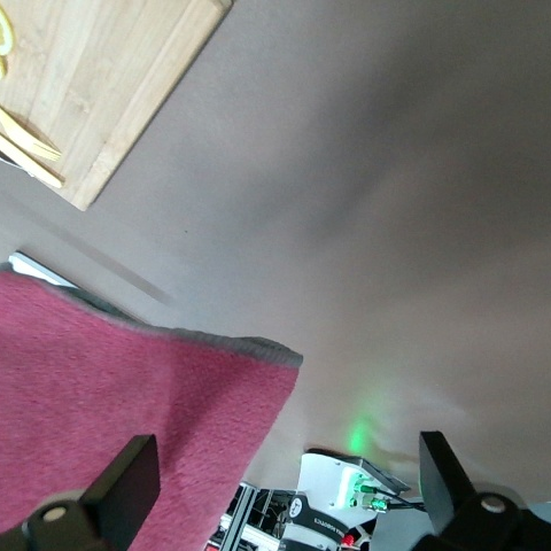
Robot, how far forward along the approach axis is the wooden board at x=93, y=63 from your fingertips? 20.7 cm
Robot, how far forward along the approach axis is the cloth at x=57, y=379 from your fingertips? 4.1 cm
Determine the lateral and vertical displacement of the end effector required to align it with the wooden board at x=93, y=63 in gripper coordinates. left 16.4 cm; up 20.4 cm
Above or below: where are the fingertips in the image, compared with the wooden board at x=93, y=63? below
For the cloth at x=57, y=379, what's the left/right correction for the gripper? left 10.9 cm
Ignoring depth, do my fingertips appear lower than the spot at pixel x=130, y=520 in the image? no
